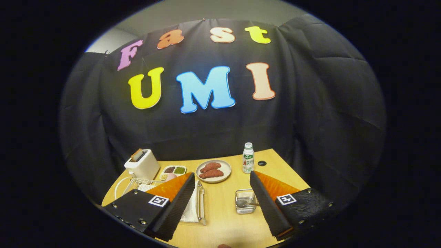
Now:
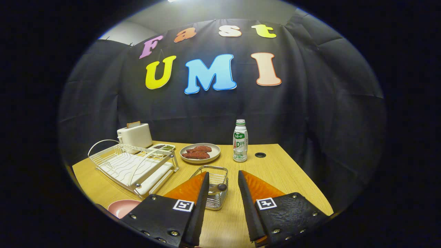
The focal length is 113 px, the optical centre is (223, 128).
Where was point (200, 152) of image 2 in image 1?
[214, 170]
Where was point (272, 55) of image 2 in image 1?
[267, 65]
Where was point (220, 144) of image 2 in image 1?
[224, 157]
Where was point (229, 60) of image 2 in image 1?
[225, 74]
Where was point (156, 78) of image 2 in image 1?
[144, 95]
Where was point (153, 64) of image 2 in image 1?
[137, 77]
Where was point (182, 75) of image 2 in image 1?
[174, 92]
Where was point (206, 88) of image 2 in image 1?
[204, 106]
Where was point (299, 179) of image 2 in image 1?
[295, 181]
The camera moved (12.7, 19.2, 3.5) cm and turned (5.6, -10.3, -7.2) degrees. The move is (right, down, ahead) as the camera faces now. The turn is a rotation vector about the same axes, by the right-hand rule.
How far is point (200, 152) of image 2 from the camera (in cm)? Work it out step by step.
In image 1: (214, 170)
Lens distortion: too large to triangulate
Estimated depth ≈ 53.9 cm
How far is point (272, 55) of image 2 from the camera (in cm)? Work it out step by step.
In image 1: (267, 65)
Lens distortion: too large to triangulate
Estimated depth ≈ 56.7 cm
